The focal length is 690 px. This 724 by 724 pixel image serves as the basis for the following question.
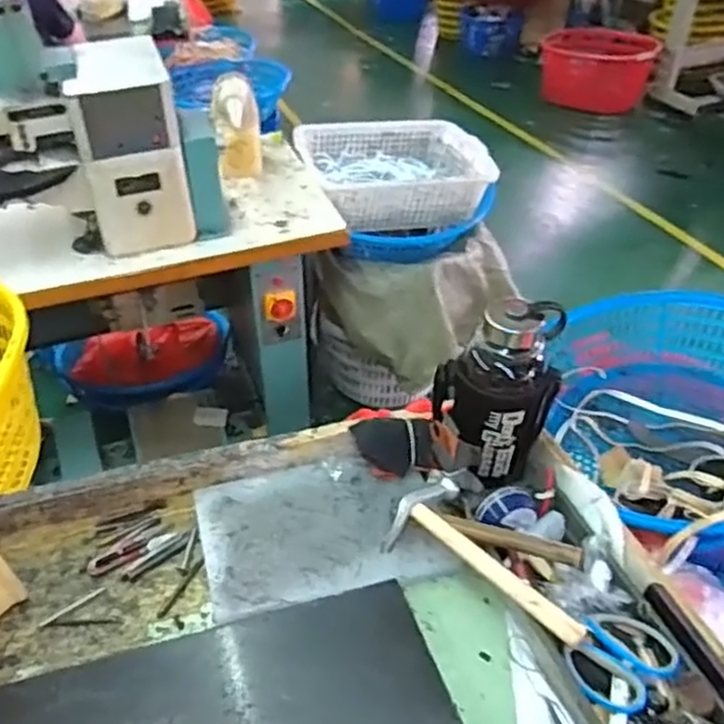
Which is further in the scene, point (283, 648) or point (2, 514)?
point (2, 514)

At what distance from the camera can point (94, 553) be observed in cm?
83.7

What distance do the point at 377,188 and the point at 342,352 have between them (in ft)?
1.77

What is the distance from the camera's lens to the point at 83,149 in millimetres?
1315

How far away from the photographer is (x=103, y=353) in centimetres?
197.3

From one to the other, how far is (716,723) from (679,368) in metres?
0.82

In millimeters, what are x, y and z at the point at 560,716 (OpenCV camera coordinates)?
(198, 356, 686)

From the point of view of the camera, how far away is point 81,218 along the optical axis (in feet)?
4.80

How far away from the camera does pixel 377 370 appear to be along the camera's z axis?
6.556 ft

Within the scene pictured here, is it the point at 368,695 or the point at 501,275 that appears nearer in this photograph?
the point at 368,695

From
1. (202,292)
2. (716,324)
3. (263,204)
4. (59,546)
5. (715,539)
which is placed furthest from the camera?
(202,292)

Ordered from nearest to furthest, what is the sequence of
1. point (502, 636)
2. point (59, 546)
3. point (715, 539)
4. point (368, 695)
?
point (368, 695), point (502, 636), point (59, 546), point (715, 539)

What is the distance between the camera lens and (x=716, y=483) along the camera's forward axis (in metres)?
1.15

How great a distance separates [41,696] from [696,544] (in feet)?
3.11

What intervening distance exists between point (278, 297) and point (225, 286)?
0.30 m

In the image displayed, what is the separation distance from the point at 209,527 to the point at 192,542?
3.4 centimetres

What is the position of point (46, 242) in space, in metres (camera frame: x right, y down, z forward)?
(-0.690, -0.260, 1.463)

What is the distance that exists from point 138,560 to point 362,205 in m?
1.11

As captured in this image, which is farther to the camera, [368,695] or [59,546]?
[59,546]

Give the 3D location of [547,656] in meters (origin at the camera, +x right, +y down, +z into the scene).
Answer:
(0.195, 0.313, 0.728)

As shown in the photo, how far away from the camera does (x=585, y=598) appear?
753 millimetres

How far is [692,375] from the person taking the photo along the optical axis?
1351 mm

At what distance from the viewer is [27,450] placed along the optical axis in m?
1.24
